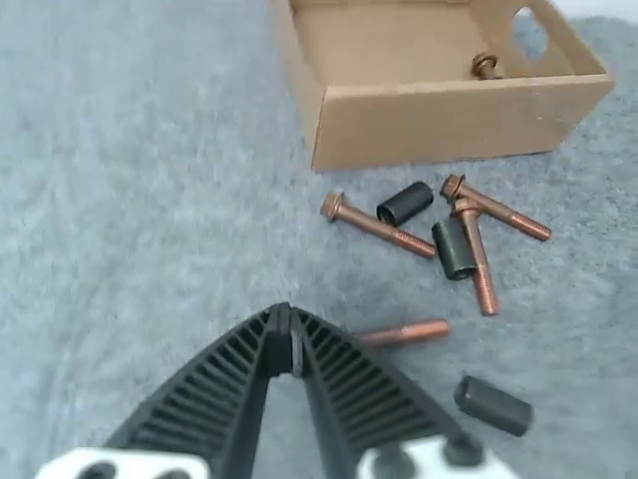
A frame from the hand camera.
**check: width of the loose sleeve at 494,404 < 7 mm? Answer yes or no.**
no

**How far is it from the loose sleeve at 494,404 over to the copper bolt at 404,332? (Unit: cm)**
around 5.5 cm

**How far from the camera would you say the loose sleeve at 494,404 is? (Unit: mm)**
around 224 mm

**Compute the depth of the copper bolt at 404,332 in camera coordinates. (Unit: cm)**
around 24.2 cm

